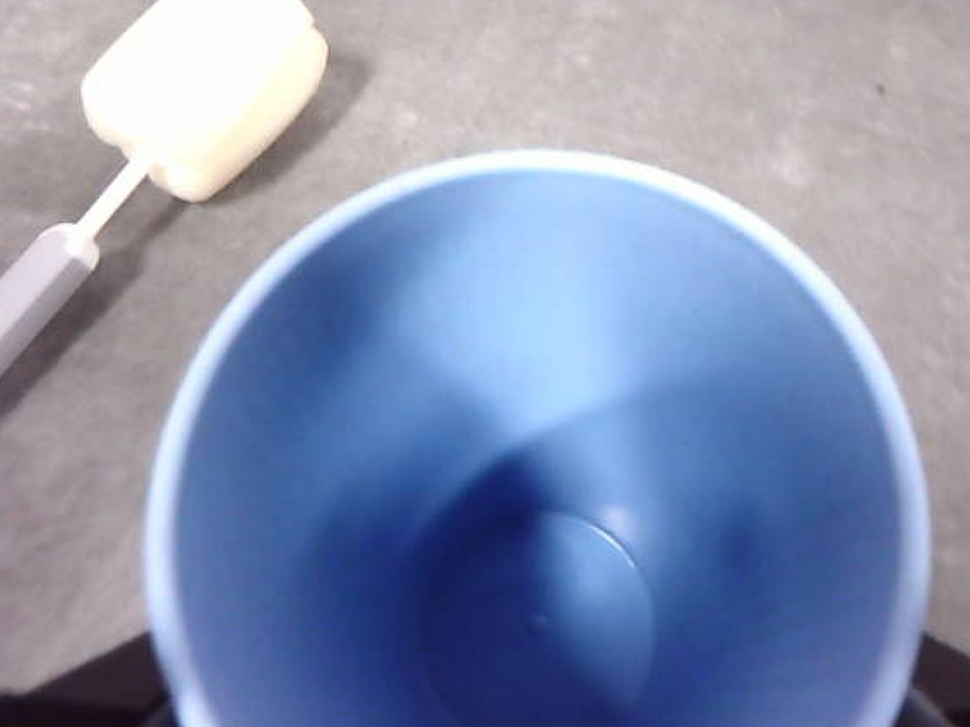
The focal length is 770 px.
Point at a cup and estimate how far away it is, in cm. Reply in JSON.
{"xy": [537, 460], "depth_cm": 14.6}
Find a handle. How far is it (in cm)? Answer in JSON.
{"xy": [53, 266], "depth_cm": 24.3}
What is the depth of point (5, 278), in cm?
24.0
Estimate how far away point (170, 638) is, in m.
0.071
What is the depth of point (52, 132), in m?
0.295
